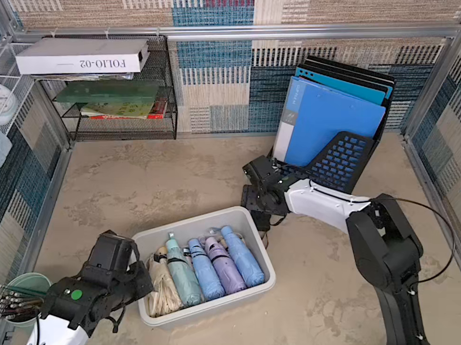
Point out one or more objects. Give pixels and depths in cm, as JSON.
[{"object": "teal file folder", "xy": [300, 71], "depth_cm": 96.0}, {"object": "black wire shelf rack", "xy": [141, 104], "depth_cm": 104.3}, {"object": "white folio box", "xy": [78, 61], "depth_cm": 80.1}, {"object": "green book on shelf", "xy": [92, 96], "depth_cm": 95.0}]
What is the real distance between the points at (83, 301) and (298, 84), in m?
0.702
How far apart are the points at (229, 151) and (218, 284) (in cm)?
50.2
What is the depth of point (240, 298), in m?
0.745
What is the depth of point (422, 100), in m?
1.135
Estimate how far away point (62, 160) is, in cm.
122.9
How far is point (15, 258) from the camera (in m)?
0.971
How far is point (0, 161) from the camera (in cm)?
71.7
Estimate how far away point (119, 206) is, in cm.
107.3
